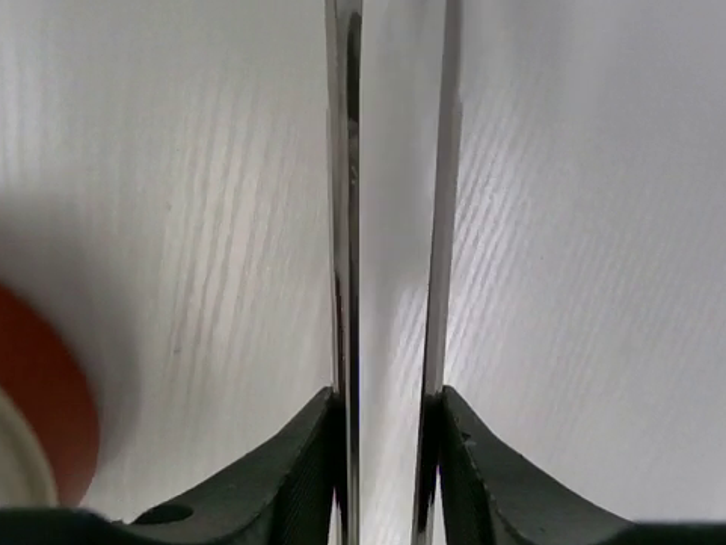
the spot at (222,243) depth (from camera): 0.182m
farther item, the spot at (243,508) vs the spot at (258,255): The spot at (258,255)
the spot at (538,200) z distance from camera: 0.176m
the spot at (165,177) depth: 0.175m
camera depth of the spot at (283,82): 0.166m
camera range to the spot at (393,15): 0.159m
